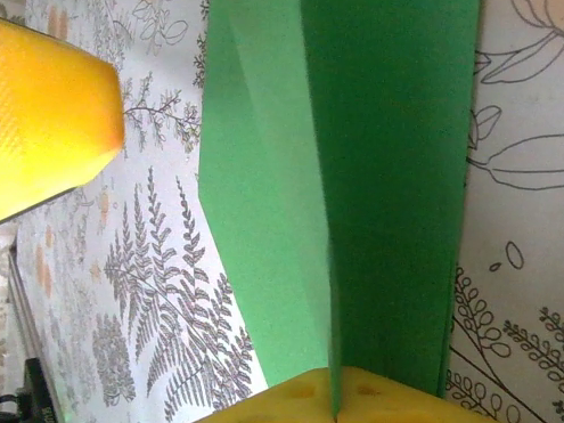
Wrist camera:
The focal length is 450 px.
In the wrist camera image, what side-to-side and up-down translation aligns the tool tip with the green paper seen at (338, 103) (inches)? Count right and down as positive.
[+0.0, -2.1]
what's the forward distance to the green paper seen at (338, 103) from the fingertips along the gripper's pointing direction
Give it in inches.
1.3
